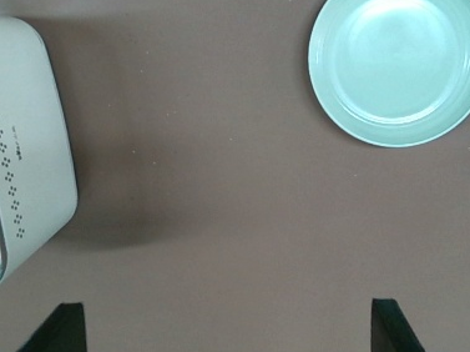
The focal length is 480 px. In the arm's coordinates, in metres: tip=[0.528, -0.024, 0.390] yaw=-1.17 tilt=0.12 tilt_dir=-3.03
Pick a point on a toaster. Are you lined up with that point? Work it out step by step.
Toaster: pixel (23, 149)
Spot straight below the gripper: (264, 114)
Error right in the image ≈ -0.221 m
Error up in the image ≈ -0.009 m
Image right, in the arm's axes = (cos(yaw), sin(yaw)) = (cos(-1.17), sin(-1.17)) = (0.390, -0.921)
Image up, in the arm's axes = (-sin(yaw), cos(yaw)) = (0.921, 0.390)
Move = error right × image right + error up × image up = -0.221 × (0.390, -0.921) + (-0.009) × (0.921, 0.390) = (-0.094, 0.200) m
Goal = tip + move = (0.528, -0.024) + (-0.094, 0.200) = (0.434, 0.176) m
Distance to move = √((-0.094)² + 0.200²) = 0.221 m
Lined up (within 0.02 m)? 0.221 ≥ 0.02, so no
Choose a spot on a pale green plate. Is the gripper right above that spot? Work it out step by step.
Pale green plate: pixel (402, 53)
Spot straight below the gripper: (264, 114)
Error right in the image ≈ 0.153 m
Error up in the image ≈ 0.067 m
Image right, in the arm's axes = (cos(yaw), sin(yaw)) = (cos(-1.17), sin(-1.17)) = (0.390, -0.921)
Image up, in the arm's axes = (-sin(yaw), cos(yaw)) = (0.921, 0.390)
Move = error right × image right + error up × image up = 0.153 × (0.390, -0.921) + 0.067 × (0.921, 0.390) = (0.121, -0.115) m
Goal = tip + move = (0.528, -0.024) + (0.121, -0.115) = (0.649, -0.139) m
Distance to move = √(0.121² + (-0.115)²) = 0.167 m
Lined up (within 0.02 m)? 0.167 ≥ 0.02, so no
